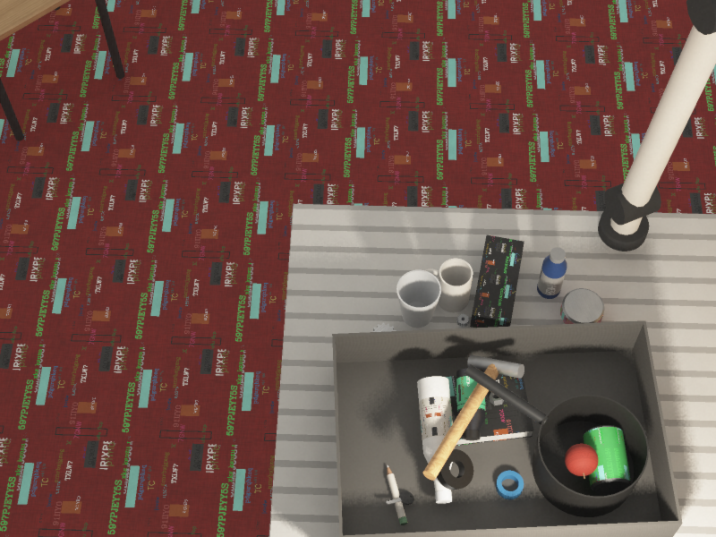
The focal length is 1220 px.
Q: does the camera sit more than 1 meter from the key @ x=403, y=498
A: yep
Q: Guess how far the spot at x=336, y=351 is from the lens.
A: 2.38 meters
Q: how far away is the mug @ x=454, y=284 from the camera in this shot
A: 2.51 meters
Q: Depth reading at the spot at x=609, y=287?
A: 2.51 meters
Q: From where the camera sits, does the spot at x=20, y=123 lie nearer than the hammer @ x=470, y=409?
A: nope
